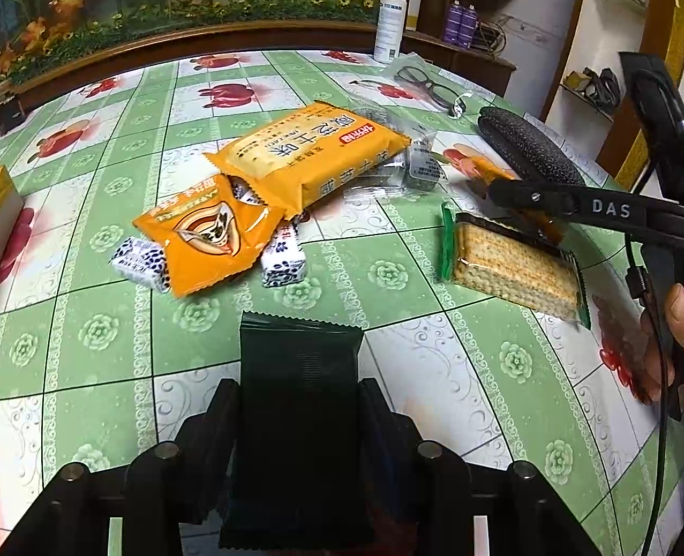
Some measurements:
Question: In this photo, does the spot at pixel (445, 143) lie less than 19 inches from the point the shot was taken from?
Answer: yes

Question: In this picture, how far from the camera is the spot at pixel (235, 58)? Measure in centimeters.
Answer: 43 centimeters

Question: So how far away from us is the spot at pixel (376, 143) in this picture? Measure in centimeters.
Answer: 18 centimeters

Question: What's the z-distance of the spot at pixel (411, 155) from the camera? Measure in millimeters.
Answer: 201 millimeters

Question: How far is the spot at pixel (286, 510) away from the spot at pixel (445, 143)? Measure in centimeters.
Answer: 32 centimeters

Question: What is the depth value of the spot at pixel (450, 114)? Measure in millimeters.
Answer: 358 millimeters

